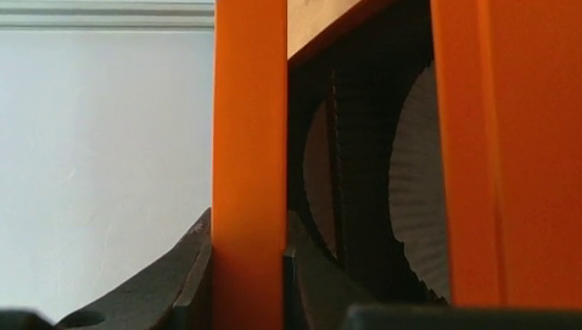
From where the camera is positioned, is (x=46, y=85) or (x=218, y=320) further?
(x=46, y=85)

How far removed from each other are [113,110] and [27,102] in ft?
0.363

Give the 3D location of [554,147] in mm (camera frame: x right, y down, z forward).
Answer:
(63, -4, 126)

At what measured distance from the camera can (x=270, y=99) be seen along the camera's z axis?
0.112m

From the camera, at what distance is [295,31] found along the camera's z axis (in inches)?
16.29

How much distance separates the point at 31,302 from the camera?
0.655 m

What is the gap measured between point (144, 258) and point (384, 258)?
51.8 centimetres

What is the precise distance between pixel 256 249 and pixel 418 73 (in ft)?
0.488

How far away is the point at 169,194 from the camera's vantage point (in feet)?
2.357

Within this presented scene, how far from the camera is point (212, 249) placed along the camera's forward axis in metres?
0.109

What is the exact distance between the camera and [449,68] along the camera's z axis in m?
0.125

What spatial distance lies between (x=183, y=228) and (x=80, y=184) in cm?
14.8

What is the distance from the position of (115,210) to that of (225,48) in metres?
0.630

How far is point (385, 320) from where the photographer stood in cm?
3.4

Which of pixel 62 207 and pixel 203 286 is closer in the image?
pixel 203 286

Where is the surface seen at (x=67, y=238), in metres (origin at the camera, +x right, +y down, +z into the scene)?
(-0.292, 0.095, 0.675)

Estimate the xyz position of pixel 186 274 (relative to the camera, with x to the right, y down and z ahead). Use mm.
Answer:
(-19, 20, 96)

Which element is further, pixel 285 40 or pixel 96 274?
pixel 96 274

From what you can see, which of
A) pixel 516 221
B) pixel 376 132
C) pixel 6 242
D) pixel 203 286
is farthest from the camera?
pixel 6 242

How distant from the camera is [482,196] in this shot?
124mm

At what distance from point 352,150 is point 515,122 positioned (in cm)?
12.6

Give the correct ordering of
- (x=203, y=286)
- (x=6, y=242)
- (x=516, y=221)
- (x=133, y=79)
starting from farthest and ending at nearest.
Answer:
(x=133, y=79), (x=6, y=242), (x=516, y=221), (x=203, y=286)

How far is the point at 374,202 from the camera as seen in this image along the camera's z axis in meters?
0.253
